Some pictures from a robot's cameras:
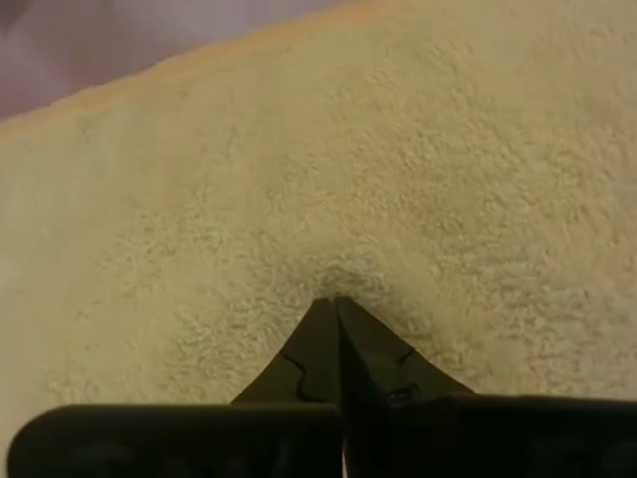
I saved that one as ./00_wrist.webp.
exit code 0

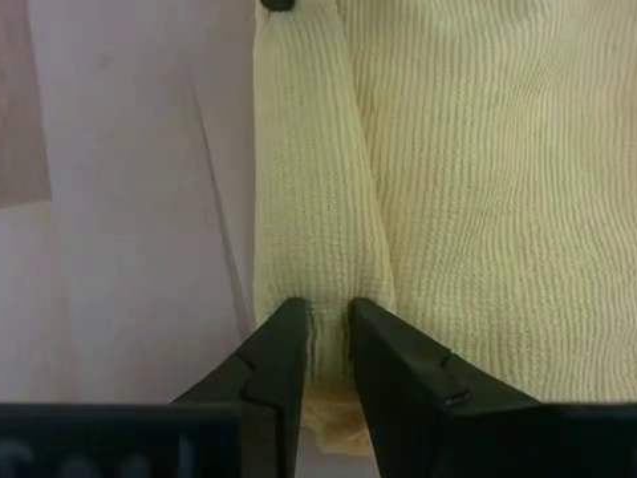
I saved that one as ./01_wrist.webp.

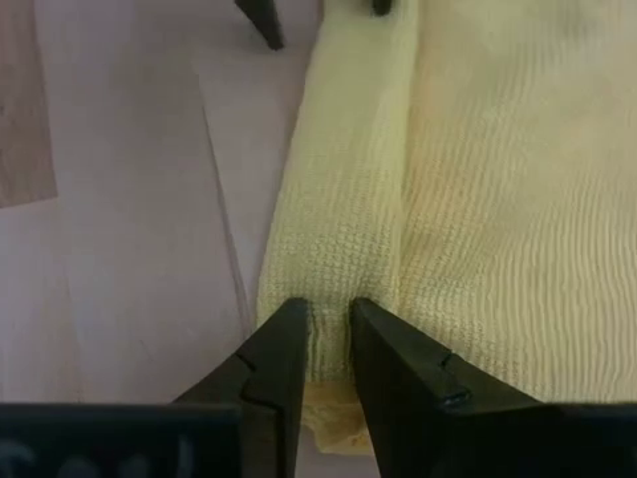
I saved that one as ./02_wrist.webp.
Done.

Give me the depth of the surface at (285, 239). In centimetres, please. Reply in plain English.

In this image, the depth of the surface at (285, 239) is roughly 10.4 cm.

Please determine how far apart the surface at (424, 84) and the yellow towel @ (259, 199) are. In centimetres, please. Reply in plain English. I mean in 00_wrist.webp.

The Euclidean distance from the surface at (424, 84) to the yellow towel @ (259, 199) measures 5.1 cm.

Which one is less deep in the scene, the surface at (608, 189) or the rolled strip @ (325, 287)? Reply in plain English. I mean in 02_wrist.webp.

Of the surface at (608, 189) and the rolled strip @ (325, 287), the shallower in depth is the rolled strip @ (325, 287).

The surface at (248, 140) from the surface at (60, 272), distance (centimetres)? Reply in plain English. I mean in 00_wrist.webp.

The real-world distance between the surface at (248, 140) and the surface at (60, 272) is approximately 7.0 cm.

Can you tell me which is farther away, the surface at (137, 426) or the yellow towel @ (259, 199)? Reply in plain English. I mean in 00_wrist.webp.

Between the surface at (137, 426) and the yellow towel @ (259, 199), the object deeper in the scene is the yellow towel @ (259, 199).

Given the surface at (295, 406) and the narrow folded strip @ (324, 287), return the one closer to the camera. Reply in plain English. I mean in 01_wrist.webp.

Of the surface at (295, 406) and the narrow folded strip @ (324, 287), the camera is closer to the surface at (295, 406).

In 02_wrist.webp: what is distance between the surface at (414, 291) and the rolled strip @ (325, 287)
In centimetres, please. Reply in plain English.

Between the surface at (414, 291) and the rolled strip @ (325, 287), the distance is 2.3 cm.

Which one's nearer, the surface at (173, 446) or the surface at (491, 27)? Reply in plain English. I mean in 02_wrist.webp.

Checking the surface at (173, 446) against the surface at (491, 27), the one with less depth is the surface at (173, 446).

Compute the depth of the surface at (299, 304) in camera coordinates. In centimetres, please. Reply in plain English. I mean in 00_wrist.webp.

Seen from the camera, the surface at (299, 304) lies at a depth of 11.0 cm.

